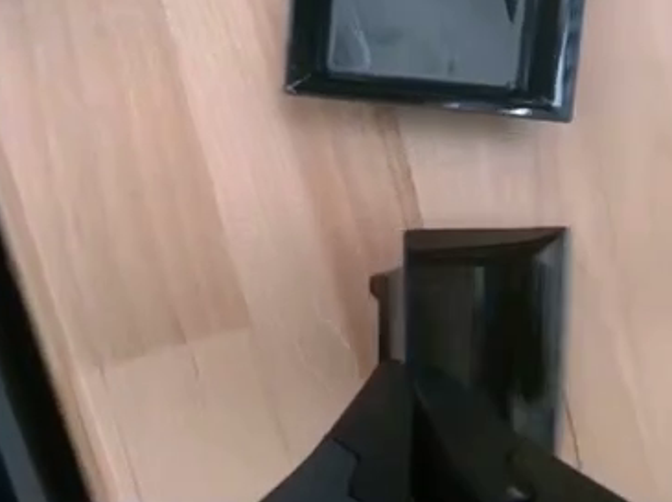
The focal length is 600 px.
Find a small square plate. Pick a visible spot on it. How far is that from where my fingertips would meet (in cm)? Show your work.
Where the fingertips would meet: pixel (414, 399), depth ~ 10.9 cm
Small square plate: pixel (448, 37), depth ~ 13.5 cm
Ahead = object depth - fingertip depth = 13.5 - 10.9 = 2.6 cm
Right of the fingertips ~ 1.0 cm
Down from the fingertips ~ -7.8 cm
Distance = sqrt(ahead**2 + right**2 + down**2) = sqrt(2.6**2 + 1.0**2 + (-7.8)**2) = 8.3 cm
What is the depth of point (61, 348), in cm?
14.3
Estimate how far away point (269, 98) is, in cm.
14.0
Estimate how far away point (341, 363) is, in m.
0.148
